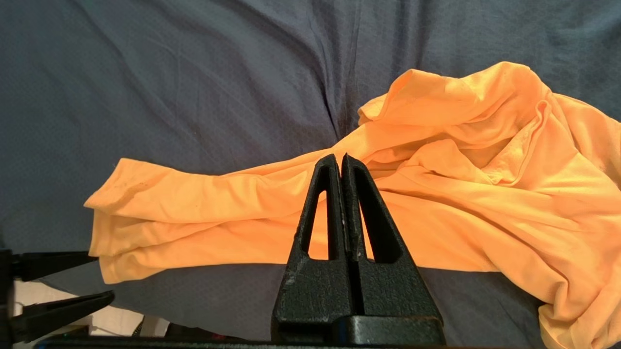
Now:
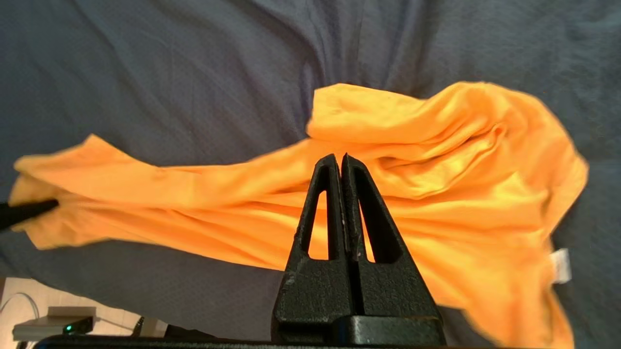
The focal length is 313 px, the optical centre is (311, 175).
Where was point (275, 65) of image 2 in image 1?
[277, 69]
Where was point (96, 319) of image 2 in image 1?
[92, 328]
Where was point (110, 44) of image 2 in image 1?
[118, 51]
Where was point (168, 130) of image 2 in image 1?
[174, 131]
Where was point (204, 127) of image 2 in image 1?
[208, 128]
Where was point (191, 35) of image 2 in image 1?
[197, 42]
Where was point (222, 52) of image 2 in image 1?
[227, 57]
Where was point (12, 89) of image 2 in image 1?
[21, 94]
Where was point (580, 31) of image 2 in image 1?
[560, 37]
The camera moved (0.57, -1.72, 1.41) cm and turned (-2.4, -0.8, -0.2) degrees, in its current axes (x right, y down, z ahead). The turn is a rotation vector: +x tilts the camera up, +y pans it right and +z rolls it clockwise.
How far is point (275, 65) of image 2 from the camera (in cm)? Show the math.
In image 1: (277, 69)
Lens distortion: small
Corrected for the turn = (277, 69) rotated by (2.4, 0.8, 0.2) degrees = (281, 54)
Disparity in y = 54 − 65 = -11 px
Pixels from centre = 54 − 175 = -121 px
Depth = (focal length × move down − pixels from centre × move ahead) ÷ disparity = (313 × (-1.72) − (-121) × 1.41) ÷ (-11) = (-538.36 − (-170.61)) ÷ (-11) = -367.75 ÷ (-11) = 33.4 cm
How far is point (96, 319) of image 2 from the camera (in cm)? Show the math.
In image 1: (92, 328)
Lens distortion: small
Corrected for the turn = (92, 328) rotated by (2.4, 0.8, 0.2) degrees = (102, 310)
Disparity in y = 310 − 319 = -9 px, too small to triangulate
Estimated depth ≈ 111.8 cm
